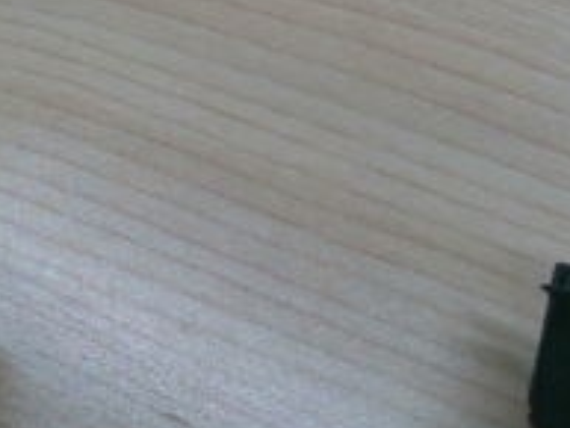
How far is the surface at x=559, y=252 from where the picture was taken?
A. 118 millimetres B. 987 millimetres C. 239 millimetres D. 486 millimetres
A.
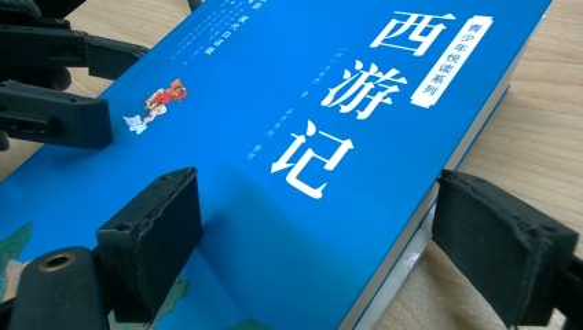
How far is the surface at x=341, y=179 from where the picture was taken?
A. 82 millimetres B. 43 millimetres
A.
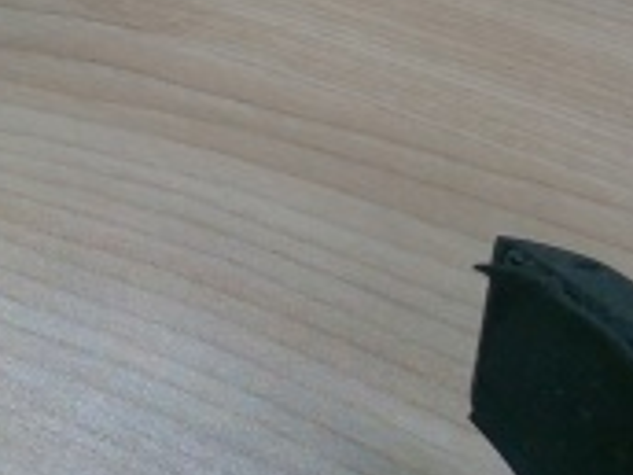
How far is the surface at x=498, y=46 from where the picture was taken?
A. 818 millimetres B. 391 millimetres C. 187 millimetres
C.
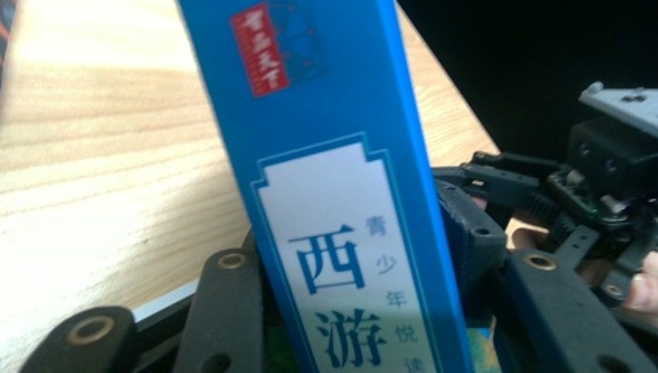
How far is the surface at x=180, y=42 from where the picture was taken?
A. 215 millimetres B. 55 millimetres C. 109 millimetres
A.
